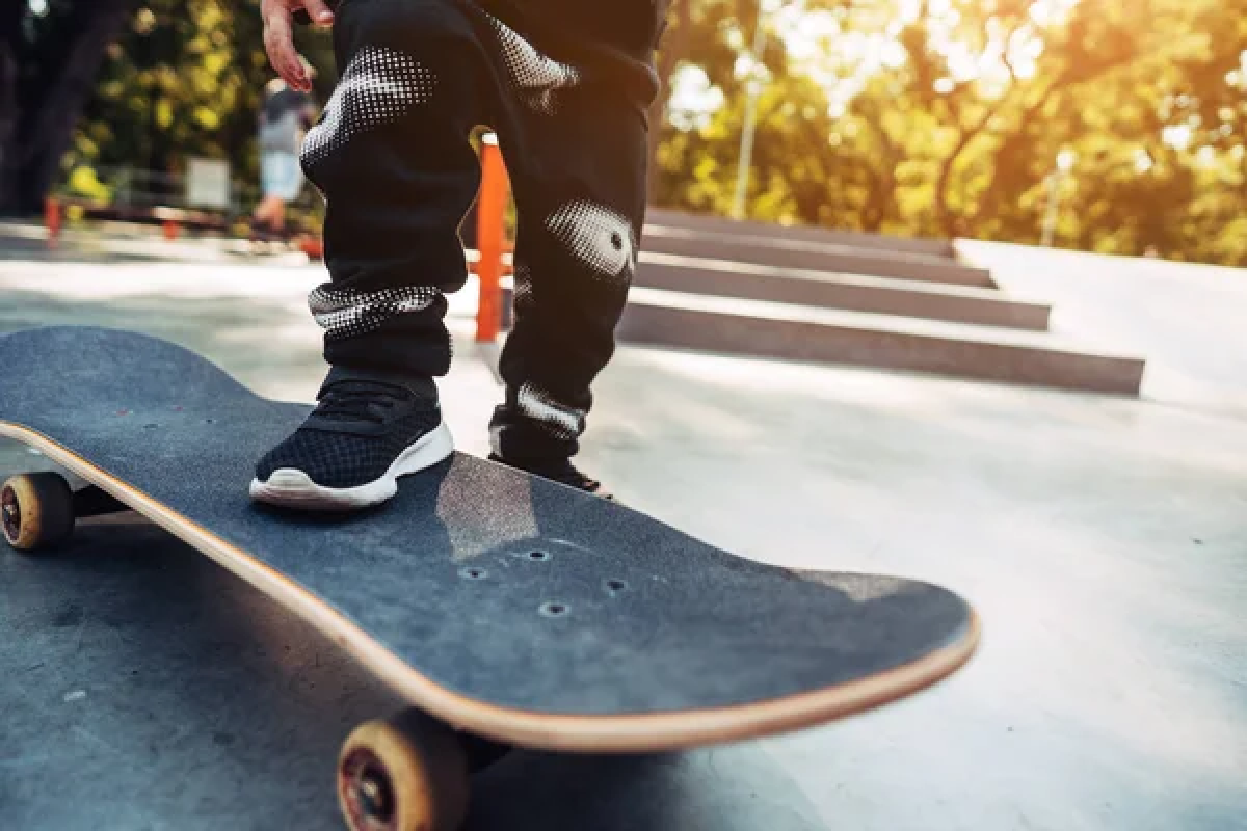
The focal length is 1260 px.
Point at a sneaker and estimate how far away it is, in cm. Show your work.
Location: (354, 447)
Edges: (252, 493), (439, 408)
Size in pixels = √((439 − 252)² + (493 − 408)²) = 205 px
Real size ≈ 17.5 cm
Depth = focal length × real size / size in pixels = 1260 × 17.5 / 205 = 107.6 cm
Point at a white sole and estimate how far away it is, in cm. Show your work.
Location: (358, 495)
Edges: (254, 499), (454, 451)
Size in pixels = √((454 − 254)² + (499 − 451)²) = 206 px
Real size ≈ 16.8 cm
Depth = focal length × real size / size in pixels = 1260 × 16.8 / 206 = 102.8 cm
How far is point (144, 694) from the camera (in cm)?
98.1
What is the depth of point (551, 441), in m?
1.367
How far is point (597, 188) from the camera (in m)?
1.303
